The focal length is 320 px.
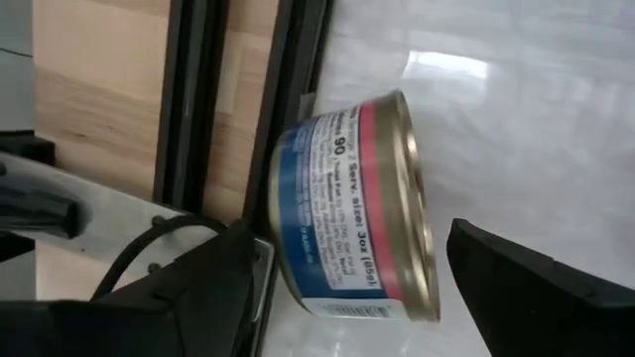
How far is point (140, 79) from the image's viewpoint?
0.583 ft

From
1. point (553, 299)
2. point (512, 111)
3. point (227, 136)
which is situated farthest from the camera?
point (227, 136)

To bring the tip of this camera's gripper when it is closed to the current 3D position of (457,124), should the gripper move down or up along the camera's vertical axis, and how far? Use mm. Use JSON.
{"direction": "up", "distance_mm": 48}

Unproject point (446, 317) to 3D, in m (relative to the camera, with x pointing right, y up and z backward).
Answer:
(0.074, -0.080, -0.187)

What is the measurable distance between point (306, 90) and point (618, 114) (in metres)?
0.146

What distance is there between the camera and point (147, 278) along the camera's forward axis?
6.7 centimetres

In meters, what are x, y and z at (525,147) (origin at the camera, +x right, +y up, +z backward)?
(0.100, 0.017, -0.156)

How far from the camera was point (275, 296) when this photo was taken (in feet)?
0.702

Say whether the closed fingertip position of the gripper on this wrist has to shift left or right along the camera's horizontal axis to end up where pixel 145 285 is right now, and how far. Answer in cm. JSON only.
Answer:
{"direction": "left", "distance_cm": 4.6}

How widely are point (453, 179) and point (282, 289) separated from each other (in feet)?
0.417

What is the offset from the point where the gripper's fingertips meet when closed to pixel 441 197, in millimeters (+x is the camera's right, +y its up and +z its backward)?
(55, 10, -62)

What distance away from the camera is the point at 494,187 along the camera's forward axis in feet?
0.538

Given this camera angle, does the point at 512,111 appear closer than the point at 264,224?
Yes

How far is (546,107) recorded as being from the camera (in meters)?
0.150

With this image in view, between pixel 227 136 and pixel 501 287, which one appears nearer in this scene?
pixel 501 287

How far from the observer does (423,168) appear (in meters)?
0.171

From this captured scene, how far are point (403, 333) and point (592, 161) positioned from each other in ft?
0.452

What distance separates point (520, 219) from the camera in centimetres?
16.5

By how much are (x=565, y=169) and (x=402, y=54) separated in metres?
0.097

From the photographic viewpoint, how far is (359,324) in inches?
8.00

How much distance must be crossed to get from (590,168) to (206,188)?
19.9 cm

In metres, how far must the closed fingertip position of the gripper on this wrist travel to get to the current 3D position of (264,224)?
0.090

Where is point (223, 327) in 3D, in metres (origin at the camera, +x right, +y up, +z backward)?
(-0.024, -0.037, -0.081)

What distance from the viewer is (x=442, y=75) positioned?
0.518ft

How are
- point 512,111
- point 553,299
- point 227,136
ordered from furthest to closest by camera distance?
point 227,136
point 512,111
point 553,299

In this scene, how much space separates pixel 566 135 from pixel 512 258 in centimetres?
11.2

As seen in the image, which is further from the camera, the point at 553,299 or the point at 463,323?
the point at 463,323
